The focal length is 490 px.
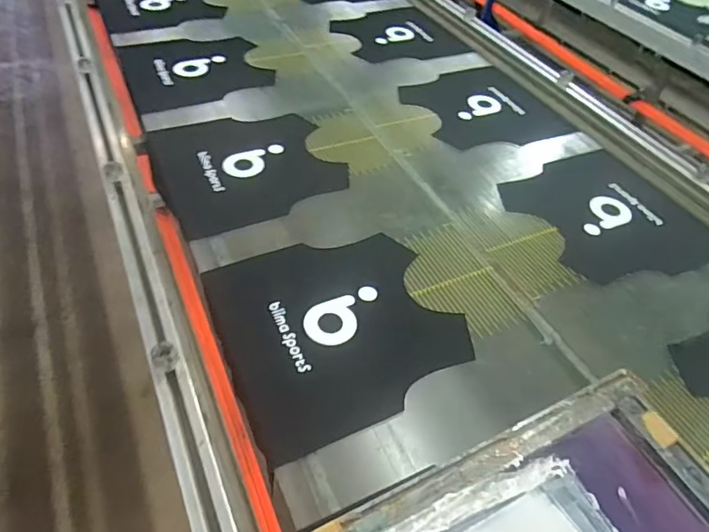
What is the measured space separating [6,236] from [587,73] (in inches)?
100.29

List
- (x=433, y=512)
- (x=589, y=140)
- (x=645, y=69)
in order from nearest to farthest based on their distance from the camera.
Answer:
(x=433, y=512) < (x=589, y=140) < (x=645, y=69)

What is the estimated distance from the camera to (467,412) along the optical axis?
94.5 cm

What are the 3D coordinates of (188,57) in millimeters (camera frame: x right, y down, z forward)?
(-510, -641, 1510)

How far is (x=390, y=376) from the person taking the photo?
80.2cm

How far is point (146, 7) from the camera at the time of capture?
5.798 ft

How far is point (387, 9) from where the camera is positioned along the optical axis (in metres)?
1.839

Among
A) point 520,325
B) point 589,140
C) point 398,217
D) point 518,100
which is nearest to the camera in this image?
point 520,325

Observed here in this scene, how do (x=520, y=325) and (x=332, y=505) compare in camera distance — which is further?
(x=520, y=325)

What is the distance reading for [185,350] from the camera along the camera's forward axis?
0.787 meters

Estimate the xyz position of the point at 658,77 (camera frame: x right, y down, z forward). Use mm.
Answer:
(1224, -757, 2017)

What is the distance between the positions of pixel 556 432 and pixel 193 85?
50.37 inches

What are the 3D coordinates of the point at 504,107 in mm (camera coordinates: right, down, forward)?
(427, -450, 1416)

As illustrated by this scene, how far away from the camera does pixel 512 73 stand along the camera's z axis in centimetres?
152.9

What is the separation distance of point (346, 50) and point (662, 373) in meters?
1.288

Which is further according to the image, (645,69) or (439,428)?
(645,69)

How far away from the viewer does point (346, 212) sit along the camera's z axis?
1112 millimetres

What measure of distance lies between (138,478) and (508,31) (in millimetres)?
2543

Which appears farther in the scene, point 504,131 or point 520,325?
point 504,131

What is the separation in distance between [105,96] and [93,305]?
0.827m

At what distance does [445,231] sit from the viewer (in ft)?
3.418

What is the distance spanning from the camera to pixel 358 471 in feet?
2.318

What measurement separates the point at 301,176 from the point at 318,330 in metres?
0.439
